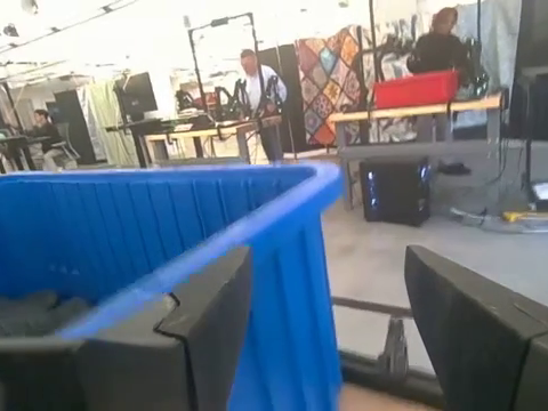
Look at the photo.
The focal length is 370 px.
(1) teleop here, will the red box fit between the pads at 0.15 m open?
A) Yes
B) No
Solution: B) No
(2) Along the viewing direction, how far away is the patterned cloth at pixel (325, 55)?
A) 3.83 m
B) 1.91 m
Solution: A) 3.83 m
(3) How long would the red box be if I held it up to a ruler?
A) 0.60 m
B) 0.07 m
C) 0.14 m
D) 0.29 m
Solution: A) 0.60 m
